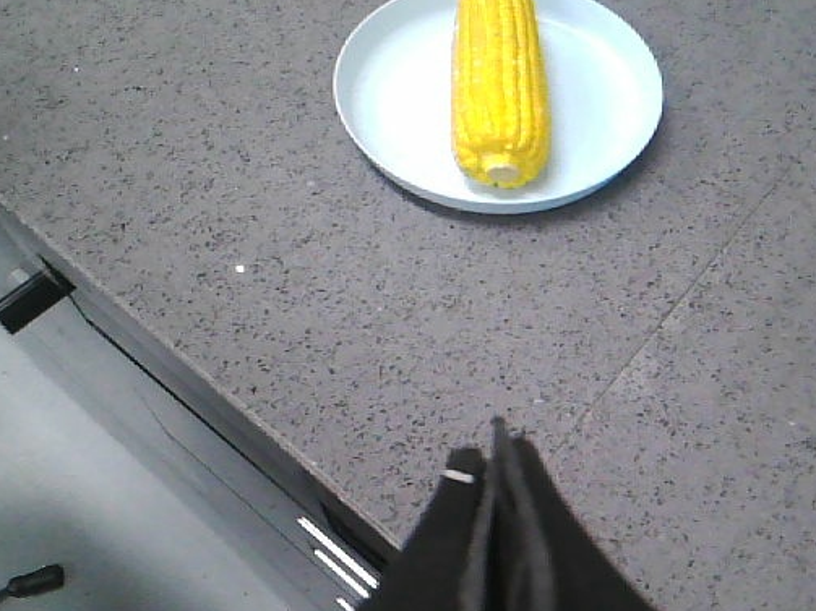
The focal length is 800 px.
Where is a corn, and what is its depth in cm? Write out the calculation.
Position in the image: (498, 86)
Endpoints: (453, 60), (542, 60)
Apparent size = 542 - 453 = 89 px
True size ≈ 4.7 cm
Depth = focal length · true size / apparent size = 800 · 4.7 / 89 = 42.2 cm
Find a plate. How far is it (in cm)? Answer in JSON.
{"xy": [391, 86], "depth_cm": 46.7}
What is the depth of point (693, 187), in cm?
43.7
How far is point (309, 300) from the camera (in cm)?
38.6
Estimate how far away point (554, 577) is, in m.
0.078
